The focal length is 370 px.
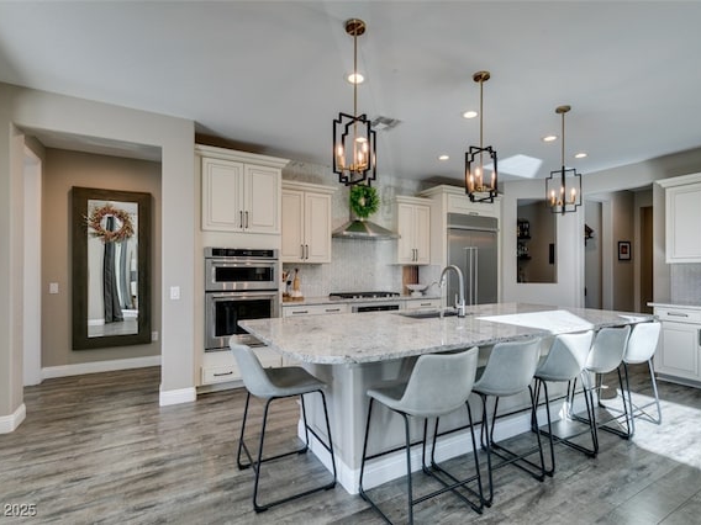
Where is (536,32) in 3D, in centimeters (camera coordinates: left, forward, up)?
(-115, 227, 143)

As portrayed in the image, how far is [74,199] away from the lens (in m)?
4.59

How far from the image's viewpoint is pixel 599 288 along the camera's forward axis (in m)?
6.89

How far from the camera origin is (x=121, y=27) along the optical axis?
234 centimetres

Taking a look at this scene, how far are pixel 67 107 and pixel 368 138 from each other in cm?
277

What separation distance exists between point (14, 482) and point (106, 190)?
3.45 m

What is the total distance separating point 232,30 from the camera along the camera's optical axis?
2.35 meters

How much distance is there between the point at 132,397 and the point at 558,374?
154 inches

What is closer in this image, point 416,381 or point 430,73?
point 416,381

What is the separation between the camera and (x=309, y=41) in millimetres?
2428

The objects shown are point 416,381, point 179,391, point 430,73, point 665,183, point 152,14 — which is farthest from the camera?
point 665,183

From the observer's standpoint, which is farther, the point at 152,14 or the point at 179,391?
the point at 179,391

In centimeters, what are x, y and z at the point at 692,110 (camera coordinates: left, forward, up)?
(-314, 331, 140)

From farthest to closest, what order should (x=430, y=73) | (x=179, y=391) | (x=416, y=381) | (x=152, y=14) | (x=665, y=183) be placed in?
(x=665, y=183), (x=179, y=391), (x=430, y=73), (x=152, y=14), (x=416, y=381)

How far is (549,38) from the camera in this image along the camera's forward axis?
7.62 feet

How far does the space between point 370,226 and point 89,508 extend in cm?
405

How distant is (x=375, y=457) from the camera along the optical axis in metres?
2.24

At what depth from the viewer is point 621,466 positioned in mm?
2407

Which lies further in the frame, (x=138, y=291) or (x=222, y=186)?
(x=138, y=291)

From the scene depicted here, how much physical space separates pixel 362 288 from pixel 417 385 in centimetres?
387

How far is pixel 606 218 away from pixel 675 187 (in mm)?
2612

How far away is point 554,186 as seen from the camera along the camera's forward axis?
5.94 metres

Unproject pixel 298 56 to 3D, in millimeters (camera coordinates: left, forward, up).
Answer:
(364, 2604, 1443)
